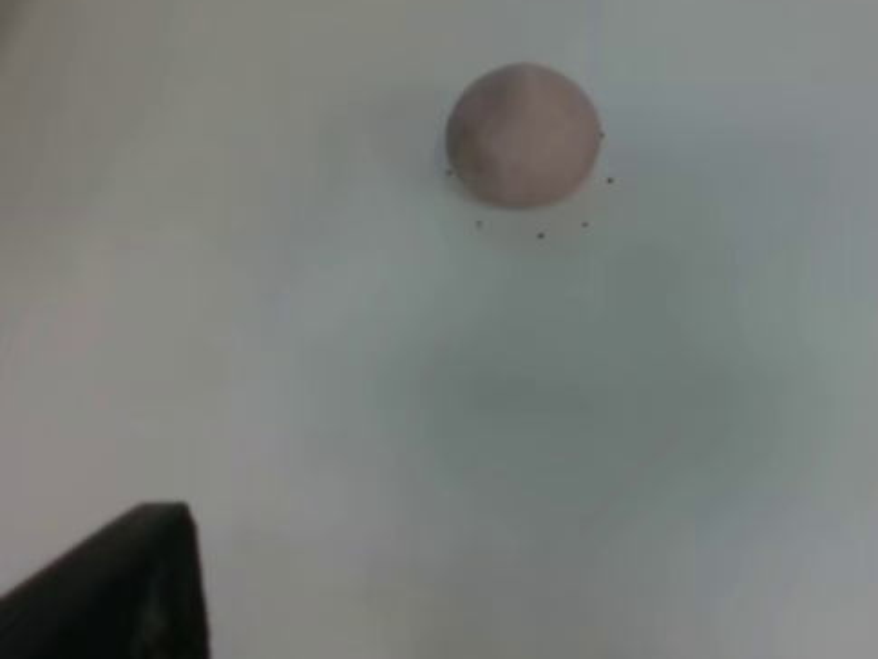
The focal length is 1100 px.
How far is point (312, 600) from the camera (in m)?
0.384
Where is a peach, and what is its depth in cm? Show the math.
Location: (520, 133)
Endpoints: (446, 135), (601, 135)
Apparent size = 601 - 446 = 155 px
Actual size ≈ 7.1 cm
Distance = focal length * actual size / apparent size = 1100 * 7.1 / 155 = 50.4 cm
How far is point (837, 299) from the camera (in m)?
0.474
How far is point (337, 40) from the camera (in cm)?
57.9
